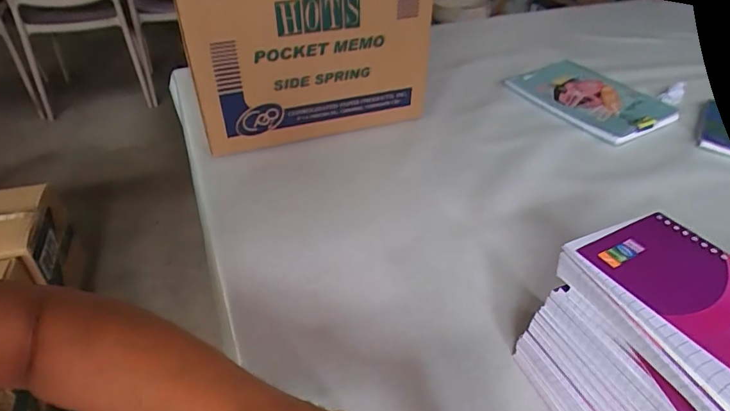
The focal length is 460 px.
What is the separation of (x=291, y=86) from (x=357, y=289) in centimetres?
29.9

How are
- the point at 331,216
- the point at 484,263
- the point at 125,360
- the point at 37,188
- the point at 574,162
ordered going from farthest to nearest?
1. the point at 37,188
2. the point at 574,162
3. the point at 331,216
4. the point at 484,263
5. the point at 125,360

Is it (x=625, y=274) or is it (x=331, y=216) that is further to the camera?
(x=331, y=216)

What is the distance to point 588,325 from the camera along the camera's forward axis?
306 millimetres

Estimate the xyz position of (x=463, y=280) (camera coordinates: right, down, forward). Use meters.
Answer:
(0.097, 0.073, 0.449)

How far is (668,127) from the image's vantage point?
71.6 centimetres

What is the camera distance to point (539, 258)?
49.1cm

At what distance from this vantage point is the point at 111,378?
0.247m

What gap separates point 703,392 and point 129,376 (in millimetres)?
294

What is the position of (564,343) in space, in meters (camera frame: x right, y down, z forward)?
(0.142, 0.098, 0.326)

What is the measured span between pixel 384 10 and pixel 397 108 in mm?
140

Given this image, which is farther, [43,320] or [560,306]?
[560,306]

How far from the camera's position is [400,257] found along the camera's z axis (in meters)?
0.482

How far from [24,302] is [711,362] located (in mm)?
378

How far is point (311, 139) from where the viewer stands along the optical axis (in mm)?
660

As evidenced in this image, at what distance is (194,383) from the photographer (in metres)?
0.242

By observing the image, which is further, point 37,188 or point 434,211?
point 37,188

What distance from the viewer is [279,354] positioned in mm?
390

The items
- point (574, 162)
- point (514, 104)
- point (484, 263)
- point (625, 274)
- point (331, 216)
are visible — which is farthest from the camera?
point (514, 104)

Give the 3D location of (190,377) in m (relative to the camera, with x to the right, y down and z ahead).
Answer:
(-0.093, 0.092, 0.245)

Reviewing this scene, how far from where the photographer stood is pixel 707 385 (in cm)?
22.9

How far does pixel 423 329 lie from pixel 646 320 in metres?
0.187

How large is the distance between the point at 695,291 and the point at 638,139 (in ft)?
1.595
